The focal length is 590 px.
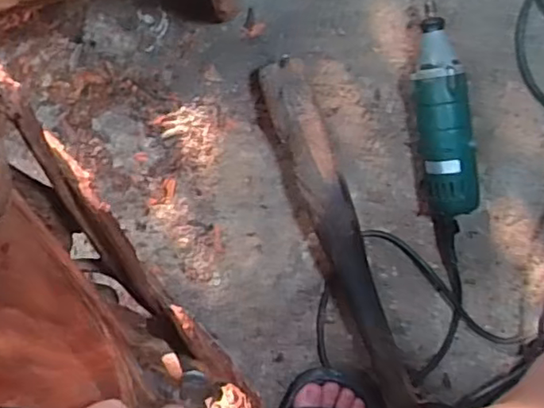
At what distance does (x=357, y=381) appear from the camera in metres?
0.64

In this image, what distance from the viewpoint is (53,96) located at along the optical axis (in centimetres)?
59.0

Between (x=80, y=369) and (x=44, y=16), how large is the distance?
38.5 centimetres

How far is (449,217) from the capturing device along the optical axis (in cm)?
60.7

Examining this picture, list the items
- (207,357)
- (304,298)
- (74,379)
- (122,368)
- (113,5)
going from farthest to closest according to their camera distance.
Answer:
(304,298), (113,5), (207,357), (122,368), (74,379)

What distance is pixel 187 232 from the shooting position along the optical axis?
0.62 m

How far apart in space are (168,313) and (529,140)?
16.59 inches

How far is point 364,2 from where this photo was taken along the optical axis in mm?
591

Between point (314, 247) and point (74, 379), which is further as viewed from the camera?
point (314, 247)

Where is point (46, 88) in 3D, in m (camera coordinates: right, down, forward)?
(-0.226, -0.116, 0.590)

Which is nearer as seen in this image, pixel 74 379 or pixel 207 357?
pixel 74 379

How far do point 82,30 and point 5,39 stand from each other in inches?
2.95

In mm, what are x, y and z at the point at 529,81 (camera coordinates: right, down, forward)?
(270, -129, 608)

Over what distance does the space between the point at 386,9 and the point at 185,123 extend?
237 mm

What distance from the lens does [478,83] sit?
0.60 metres

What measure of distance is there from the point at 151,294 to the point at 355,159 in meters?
0.28

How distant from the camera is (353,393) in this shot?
24.94 inches

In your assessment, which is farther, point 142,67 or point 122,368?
point 142,67

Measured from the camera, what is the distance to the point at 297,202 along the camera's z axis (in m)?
0.62

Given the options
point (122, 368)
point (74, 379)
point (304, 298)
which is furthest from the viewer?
point (304, 298)

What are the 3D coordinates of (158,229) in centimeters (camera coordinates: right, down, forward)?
(-11.7, 2.6, 61.6)

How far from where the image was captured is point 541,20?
598 millimetres

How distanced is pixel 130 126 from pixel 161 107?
0.121 ft
